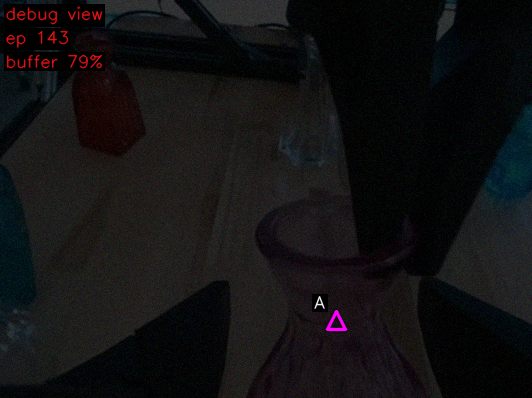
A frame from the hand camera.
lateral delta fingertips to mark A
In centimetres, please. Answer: right by 0.1
